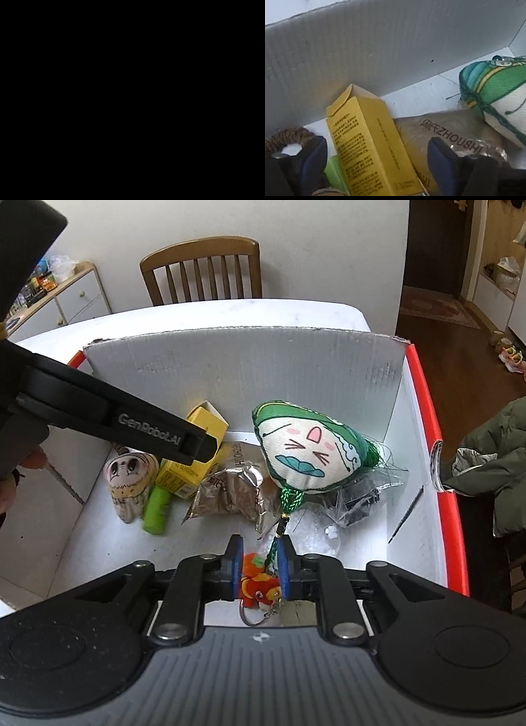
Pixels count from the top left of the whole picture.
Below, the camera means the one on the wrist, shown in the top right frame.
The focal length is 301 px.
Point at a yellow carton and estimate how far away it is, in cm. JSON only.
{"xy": [374, 150], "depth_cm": 17.3}
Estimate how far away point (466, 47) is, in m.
0.230
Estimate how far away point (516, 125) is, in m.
0.152
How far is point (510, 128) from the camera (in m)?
0.155
